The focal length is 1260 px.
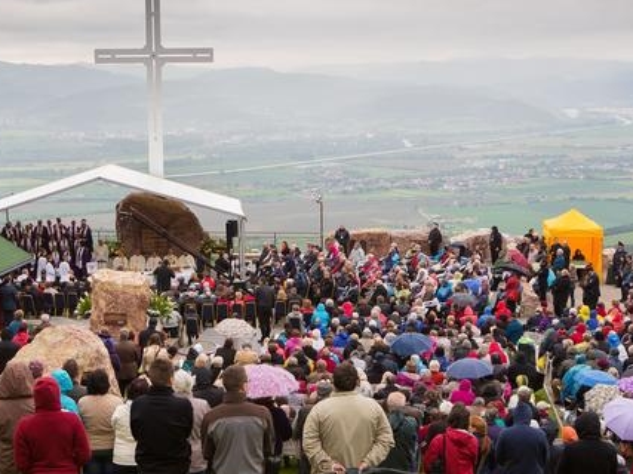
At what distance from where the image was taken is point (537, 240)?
3407 cm

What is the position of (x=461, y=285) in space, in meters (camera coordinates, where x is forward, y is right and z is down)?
(26.78, 3.09, 1.03)

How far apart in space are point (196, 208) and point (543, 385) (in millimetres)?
16947

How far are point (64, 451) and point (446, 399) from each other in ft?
22.3

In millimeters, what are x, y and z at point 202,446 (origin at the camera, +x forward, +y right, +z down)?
(10166, -928, 1705)

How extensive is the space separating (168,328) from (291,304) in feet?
9.62

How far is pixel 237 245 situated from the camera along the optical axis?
3543cm

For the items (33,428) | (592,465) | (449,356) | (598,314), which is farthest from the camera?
(598,314)

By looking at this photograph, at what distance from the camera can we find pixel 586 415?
11220 mm

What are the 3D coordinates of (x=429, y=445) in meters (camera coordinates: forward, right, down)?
(11.88, 1.06, 1.97)

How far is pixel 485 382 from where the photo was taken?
1617cm

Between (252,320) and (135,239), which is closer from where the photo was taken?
(252,320)

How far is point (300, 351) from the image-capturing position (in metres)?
17.2

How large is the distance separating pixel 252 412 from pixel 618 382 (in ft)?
25.1

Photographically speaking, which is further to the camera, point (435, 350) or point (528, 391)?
point (435, 350)

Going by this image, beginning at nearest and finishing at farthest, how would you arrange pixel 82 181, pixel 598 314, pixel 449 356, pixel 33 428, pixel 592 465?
pixel 33 428, pixel 592 465, pixel 449 356, pixel 598 314, pixel 82 181

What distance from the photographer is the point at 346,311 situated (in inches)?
943

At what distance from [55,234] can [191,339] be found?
9181 millimetres

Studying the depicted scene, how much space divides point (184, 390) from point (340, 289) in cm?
1761

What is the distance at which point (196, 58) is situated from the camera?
128ft

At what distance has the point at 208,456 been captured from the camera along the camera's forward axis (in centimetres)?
936

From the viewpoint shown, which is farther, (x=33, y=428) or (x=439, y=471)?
(x=439, y=471)

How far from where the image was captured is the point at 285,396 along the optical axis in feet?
45.6
